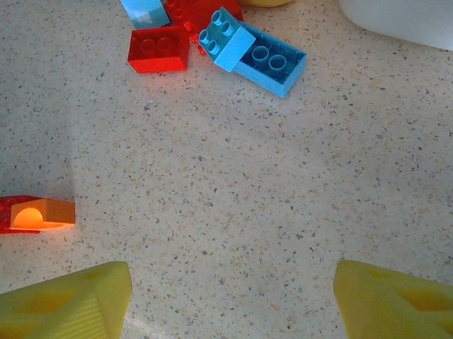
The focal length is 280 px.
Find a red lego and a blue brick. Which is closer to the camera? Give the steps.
Red lego: at (158, 49), depth ≈ 23.4 cm
Blue brick: at (225, 42), depth ≈ 19.7 cm
Comparison: 19.7 < 23.4
Closer: blue brick
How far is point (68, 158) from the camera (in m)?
0.25
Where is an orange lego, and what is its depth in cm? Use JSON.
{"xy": [41, 215], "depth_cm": 21.0}
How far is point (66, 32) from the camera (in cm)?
29.0
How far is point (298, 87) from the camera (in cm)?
22.5
